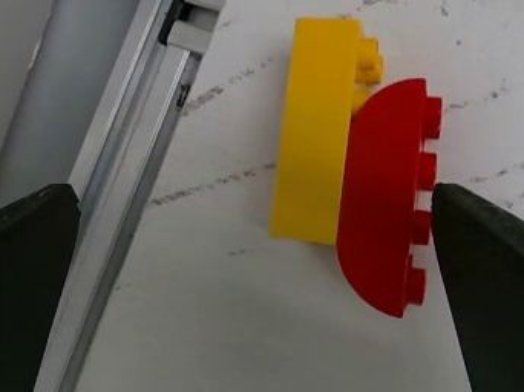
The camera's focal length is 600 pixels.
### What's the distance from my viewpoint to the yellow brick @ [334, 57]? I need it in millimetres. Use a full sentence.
In camera coordinates, the yellow brick @ [334, 57] has a depth of 171 millimeters.

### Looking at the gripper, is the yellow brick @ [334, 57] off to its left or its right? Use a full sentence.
To reach the yellow brick @ [334, 57], the hand has to go right.

